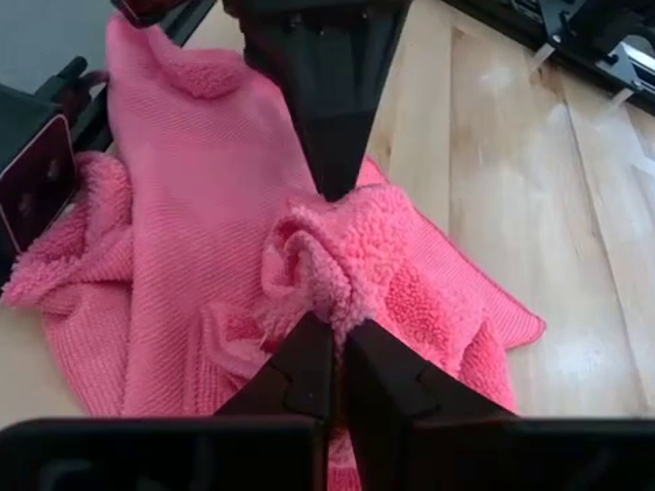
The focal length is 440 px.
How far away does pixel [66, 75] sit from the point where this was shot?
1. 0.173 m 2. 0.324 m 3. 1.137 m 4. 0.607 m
1
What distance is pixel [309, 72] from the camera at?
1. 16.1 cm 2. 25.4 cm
1
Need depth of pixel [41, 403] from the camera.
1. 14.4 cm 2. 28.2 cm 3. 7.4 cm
1
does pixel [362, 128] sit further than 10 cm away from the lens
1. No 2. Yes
2
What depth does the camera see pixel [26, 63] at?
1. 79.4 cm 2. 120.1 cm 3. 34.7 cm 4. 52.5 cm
2
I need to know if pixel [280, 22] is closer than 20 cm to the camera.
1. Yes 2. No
1
